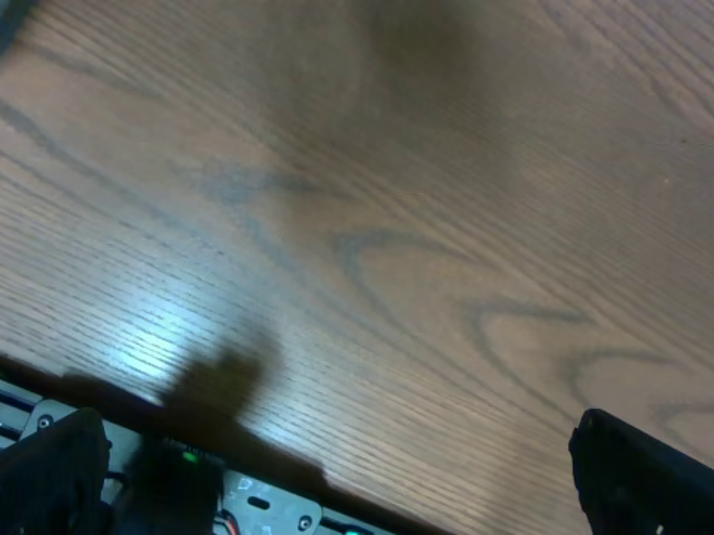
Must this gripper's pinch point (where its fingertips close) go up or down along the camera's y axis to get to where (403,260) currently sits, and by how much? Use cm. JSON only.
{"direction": "up", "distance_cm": 3.9}

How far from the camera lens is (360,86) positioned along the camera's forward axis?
13.49 inches

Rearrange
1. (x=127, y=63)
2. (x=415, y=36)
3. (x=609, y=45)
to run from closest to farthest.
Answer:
(x=127, y=63), (x=415, y=36), (x=609, y=45)

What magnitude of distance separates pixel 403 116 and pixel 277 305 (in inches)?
6.44

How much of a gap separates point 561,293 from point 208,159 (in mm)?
285

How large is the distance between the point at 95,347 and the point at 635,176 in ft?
1.39

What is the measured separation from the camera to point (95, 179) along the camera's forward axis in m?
0.31

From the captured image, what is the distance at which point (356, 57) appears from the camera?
1.116 ft

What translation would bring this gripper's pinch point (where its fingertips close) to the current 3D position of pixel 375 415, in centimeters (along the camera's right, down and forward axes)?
(1.9, 7.8, 26.9)

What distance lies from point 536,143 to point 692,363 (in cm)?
23.2

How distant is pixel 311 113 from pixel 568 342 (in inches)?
10.51

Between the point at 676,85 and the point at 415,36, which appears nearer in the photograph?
the point at 415,36

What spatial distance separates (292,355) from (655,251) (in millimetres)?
303

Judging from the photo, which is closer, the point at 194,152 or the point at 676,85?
the point at 194,152

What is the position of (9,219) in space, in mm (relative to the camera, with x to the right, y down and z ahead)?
(-228, -32, 303)

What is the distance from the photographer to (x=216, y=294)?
334mm

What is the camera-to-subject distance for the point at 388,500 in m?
0.37

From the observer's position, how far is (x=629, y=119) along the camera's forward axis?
0.39 meters

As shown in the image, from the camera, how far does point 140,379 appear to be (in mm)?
328

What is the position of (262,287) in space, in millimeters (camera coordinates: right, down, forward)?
(-67, 14, 340)

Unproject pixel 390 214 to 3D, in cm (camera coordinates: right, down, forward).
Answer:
(2.4, -3.8, 35.4)

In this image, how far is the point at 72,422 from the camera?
8.3cm

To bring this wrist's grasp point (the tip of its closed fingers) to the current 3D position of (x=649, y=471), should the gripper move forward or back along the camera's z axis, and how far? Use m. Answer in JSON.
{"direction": "back", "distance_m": 0.020}

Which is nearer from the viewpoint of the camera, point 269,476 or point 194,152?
point 194,152

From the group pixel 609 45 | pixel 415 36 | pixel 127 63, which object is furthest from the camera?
pixel 609 45

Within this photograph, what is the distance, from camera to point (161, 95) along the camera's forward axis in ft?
1.04

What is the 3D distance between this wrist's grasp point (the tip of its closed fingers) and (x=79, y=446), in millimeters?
46
